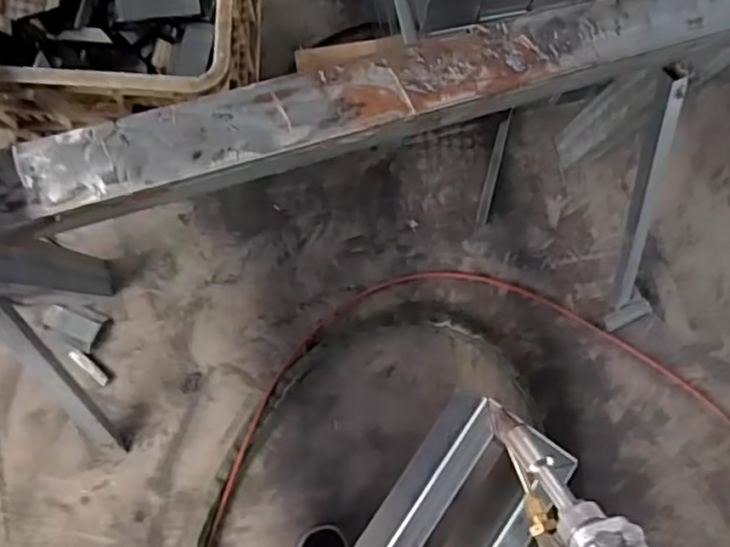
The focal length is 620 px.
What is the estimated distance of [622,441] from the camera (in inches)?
49.78

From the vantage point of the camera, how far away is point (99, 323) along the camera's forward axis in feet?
4.015

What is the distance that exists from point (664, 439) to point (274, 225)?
91.9 centimetres

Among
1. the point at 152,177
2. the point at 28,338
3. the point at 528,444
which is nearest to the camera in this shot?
the point at 528,444

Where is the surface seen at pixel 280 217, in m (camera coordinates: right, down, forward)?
(-0.171, -0.118, 1.291)

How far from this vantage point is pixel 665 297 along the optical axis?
4.256ft

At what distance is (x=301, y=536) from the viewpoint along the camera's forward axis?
3.964 feet

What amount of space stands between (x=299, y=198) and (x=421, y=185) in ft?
0.838

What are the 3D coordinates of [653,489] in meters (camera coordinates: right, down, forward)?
(0.589, 0.438, 1.247)

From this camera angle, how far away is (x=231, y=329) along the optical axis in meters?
1.256

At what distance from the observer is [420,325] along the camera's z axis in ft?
4.094

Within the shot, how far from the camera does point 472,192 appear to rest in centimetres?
129.2

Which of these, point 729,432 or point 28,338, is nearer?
point 28,338

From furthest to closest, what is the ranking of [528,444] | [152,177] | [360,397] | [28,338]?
[360,397] → [28,338] → [152,177] → [528,444]

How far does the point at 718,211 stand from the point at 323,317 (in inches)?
35.29

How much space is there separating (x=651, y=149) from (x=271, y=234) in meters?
0.731

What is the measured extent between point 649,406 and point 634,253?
0.360m

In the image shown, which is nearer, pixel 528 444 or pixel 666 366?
pixel 528 444

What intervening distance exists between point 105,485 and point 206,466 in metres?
0.185

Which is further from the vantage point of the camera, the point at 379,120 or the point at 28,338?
the point at 28,338

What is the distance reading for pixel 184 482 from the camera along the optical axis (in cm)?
121.3

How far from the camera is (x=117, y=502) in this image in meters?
1.206

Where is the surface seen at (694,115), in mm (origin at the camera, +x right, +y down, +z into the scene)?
(728, -348, 1330)
